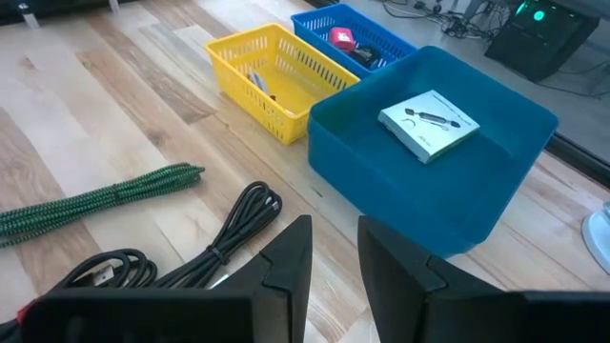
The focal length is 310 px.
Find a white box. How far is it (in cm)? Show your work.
Position in the image: (431, 125)
Endpoints: (405, 100), (452, 146)
Size in pixels = sqrt((452 - 405)^2 + (146 - 100)^2) = 66 px
Actual size: about 8.5 cm
Depth = focal length * actual size / size in pixels = 310 * 8.5 / 66 = 39.9 cm
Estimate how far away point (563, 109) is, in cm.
219.9
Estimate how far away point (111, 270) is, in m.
0.223
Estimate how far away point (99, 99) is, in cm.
34.9
